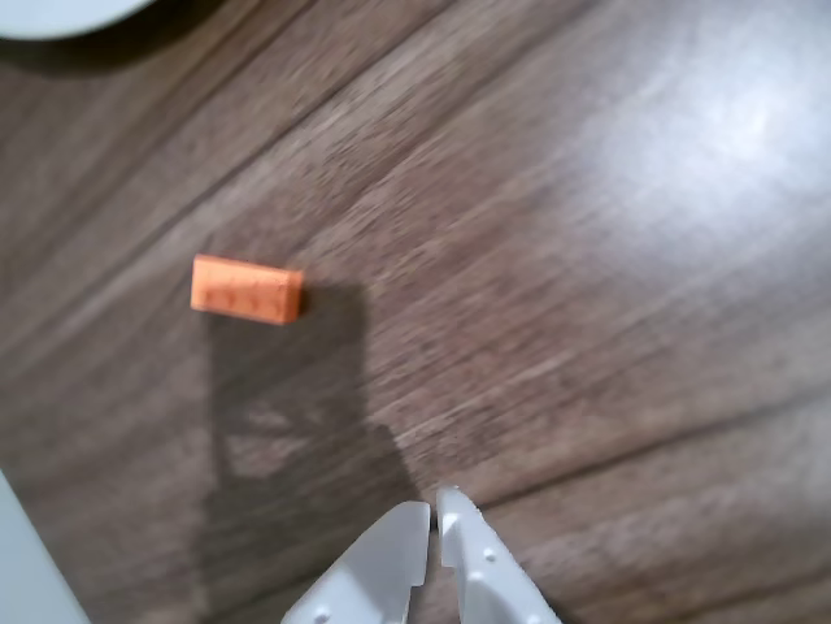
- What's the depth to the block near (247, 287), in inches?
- 5.9 in
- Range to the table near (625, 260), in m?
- 0.129 m
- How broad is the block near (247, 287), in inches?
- 0.7 in
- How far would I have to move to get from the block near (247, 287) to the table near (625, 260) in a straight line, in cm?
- 11.6 cm
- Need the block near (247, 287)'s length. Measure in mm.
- 38 mm
